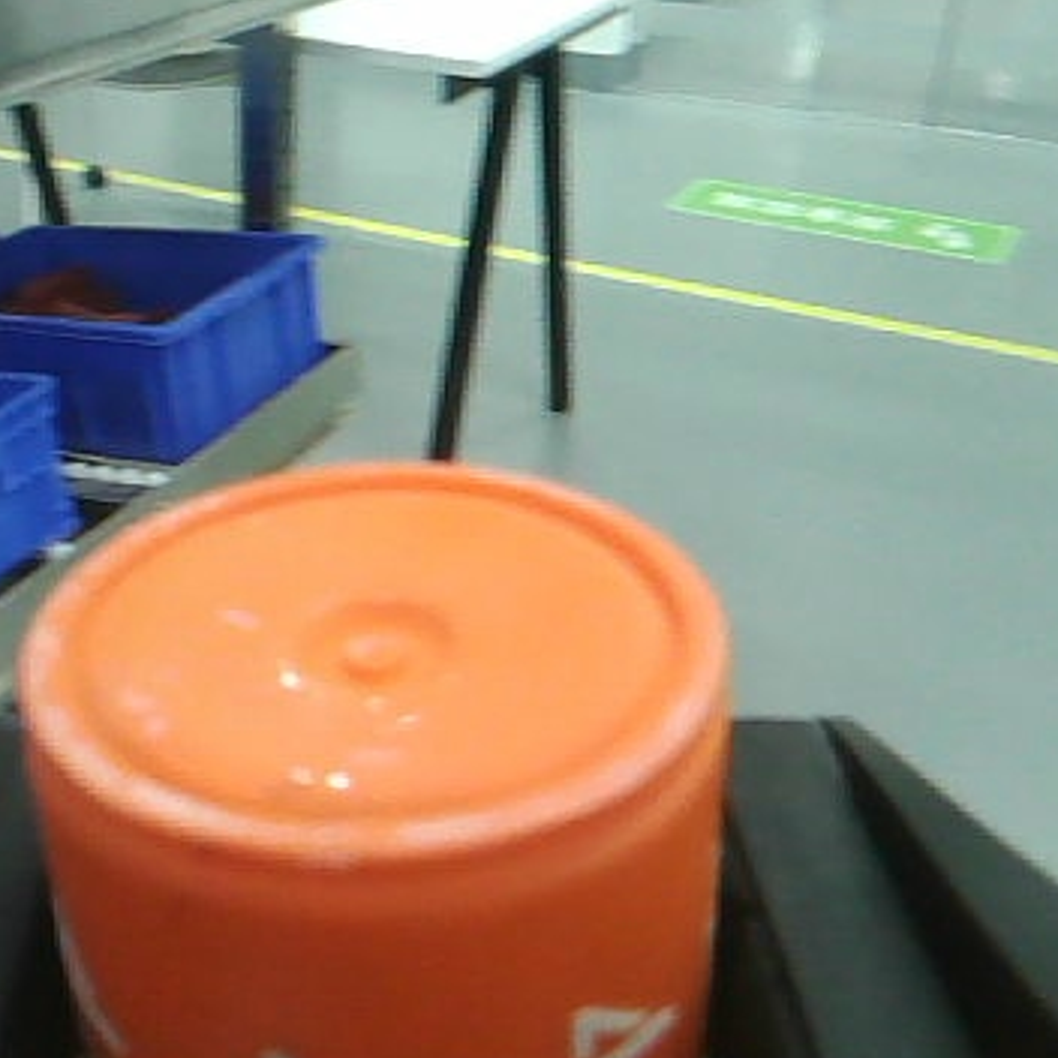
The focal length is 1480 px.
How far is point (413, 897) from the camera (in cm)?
7.9
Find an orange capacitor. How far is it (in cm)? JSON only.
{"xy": [383, 801], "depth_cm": 8.1}
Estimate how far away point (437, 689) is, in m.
0.09
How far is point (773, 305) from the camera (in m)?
3.84
